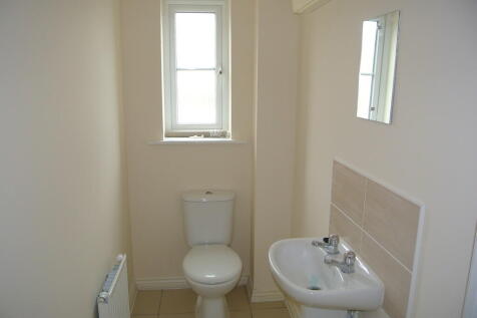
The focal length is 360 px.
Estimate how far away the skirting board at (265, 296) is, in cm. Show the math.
Edges: (250, 297), (283, 297)
True span ≈ 24.0 cm
Span in the image = 283 − 250 = 33 px
Distance = focal length × true span / span in the image = 360 × 24.0 / 33 = 261.8 cm
